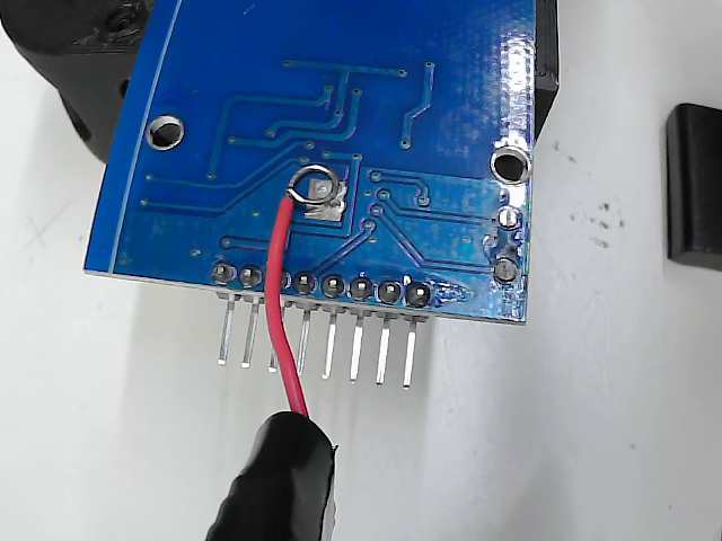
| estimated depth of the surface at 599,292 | 23 centimetres |
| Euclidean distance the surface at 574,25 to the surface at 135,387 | 19 centimetres |
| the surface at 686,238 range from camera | 22 centimetres |
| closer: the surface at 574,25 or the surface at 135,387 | the surface at 135,387 |
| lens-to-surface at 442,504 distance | 21 centimetres |
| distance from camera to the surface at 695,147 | 22 centimetres |
